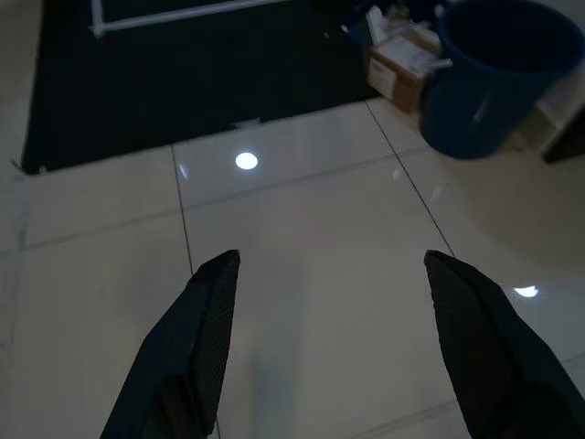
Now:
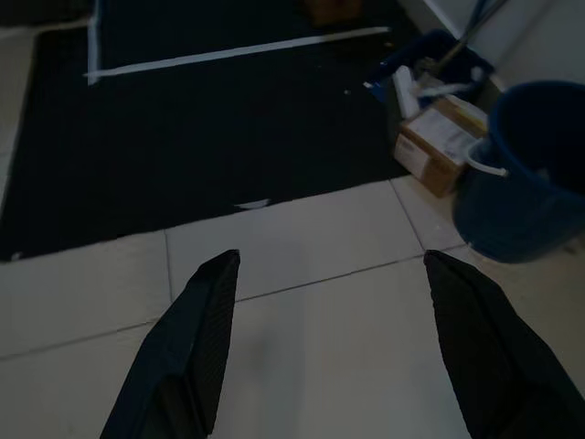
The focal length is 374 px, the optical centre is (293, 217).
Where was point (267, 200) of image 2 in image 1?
[259, 118]
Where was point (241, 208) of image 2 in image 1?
[236, 126]
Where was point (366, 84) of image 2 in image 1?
[343, 27]
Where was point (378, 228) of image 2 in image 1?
[355, 137]
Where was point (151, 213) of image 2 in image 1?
[158, 133]
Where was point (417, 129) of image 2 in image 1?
[385, 52]
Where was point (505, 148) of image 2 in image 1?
[450, 44]
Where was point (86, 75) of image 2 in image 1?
[91, 27]
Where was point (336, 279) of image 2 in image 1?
[320, 176]
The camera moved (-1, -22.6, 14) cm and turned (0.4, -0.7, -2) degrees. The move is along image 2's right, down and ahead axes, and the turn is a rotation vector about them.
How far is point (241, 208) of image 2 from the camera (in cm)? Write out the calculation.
Match in image 1: (236, 126)
Lens distortion: small
Without the rotation = (236, 126) rotated by (-0.4, 0.7, 2) degrees = (244, 127)
Parallax in y = 127 - 208 = -81 px
Pixels from centre = 127 - 217 = -90 px
Depth = (focal length × move down - pixels from centre × move ahead) / parallax = (374 × (-22.6) - (-90) × 14) / (-81) = (-8452.4 - (-1260)) / (-81) = -7192.4 / (-81) = 88.8 cm
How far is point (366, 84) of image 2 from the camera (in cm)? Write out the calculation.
Match in image 1: (343, 27)
Lens distortion: small
Without the rotation = (343, 27) rotated by (-0.4, 0.7, 2) degrees = (354, 32)
Parallax in y = 32 - 84 = -52 px
Pixels from centre = 32 - 217 = -185 px
Depth = (focal length × move down - pixels from centre × move ahead) / parallax = (374 × (-22.6) - (-185) × 14) / (-52) = (-8452.4 - (-2590)) / (-52) = -5862.4 / (-52) = 112.7 cm
